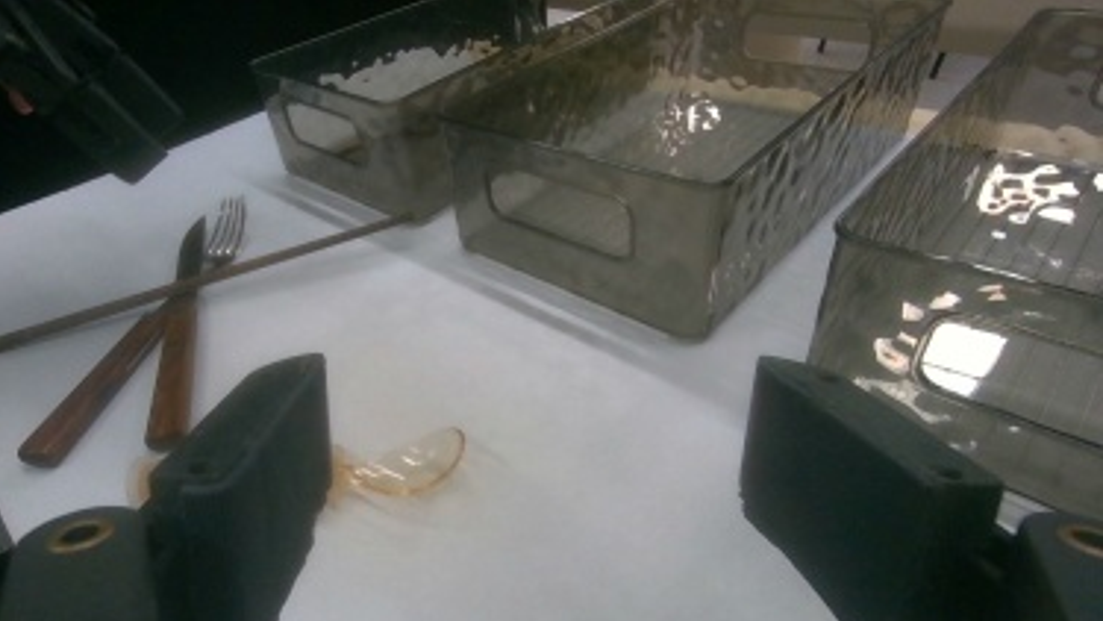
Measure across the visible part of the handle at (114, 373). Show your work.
Real size ~ 9.0 cm
Edge pixels: (31, 462), (160, 325)
Size in the image = sqrt((160 - 31)**2 + (462 - 325)**2) = 188 px
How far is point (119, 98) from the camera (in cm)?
33.4
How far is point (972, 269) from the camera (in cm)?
17.5
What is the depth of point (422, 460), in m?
0.25
